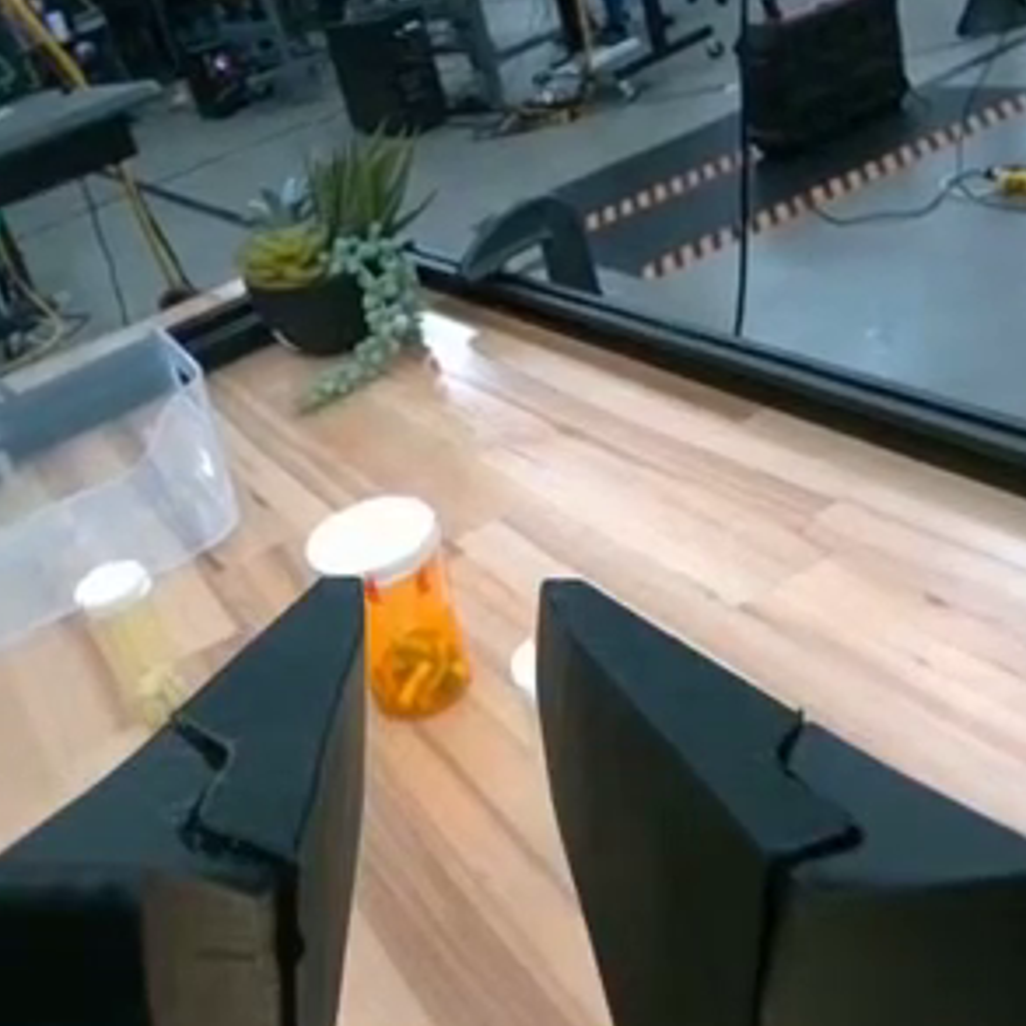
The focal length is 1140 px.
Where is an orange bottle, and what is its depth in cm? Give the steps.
Position in the image: (376, 544)
Opposite edges: (356, 505), (450, 705)
Size in the image = √((450 - 356)² + (705 - 505)²) = 221 px
Physical size ≈ 7.8 cm
Distance from the camera = focal length × physical size / size in the image = 1140 × 7.8 / 221 = 40.2 cm
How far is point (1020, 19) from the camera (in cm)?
373.4
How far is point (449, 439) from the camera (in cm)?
58.9
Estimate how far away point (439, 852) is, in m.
0.345
